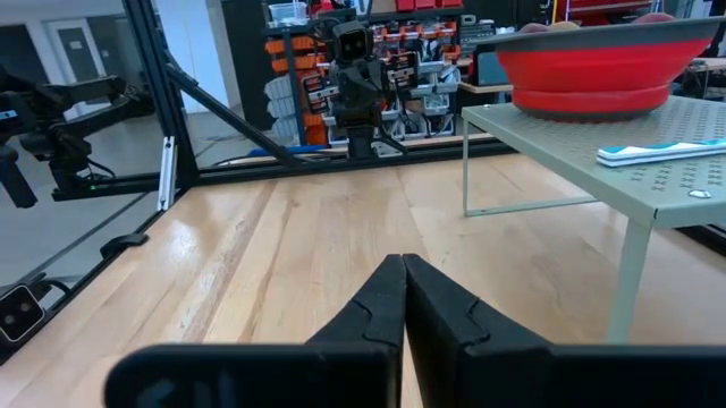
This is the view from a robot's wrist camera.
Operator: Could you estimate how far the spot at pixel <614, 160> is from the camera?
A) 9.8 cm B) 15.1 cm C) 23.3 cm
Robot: C)
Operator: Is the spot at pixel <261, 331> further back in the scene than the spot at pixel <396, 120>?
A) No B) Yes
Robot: A)
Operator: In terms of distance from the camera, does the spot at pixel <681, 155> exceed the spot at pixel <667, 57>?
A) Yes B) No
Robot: B)
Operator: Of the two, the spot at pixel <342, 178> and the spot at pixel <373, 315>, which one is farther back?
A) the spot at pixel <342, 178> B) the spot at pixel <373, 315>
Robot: A)
